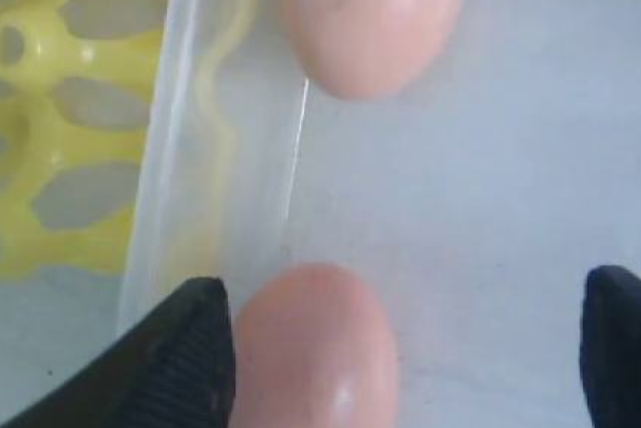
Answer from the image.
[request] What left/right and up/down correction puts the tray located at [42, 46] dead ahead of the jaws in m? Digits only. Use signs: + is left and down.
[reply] (0.082, -0.030)
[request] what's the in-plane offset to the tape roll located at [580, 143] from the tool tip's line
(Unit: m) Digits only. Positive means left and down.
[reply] no tape roll in view
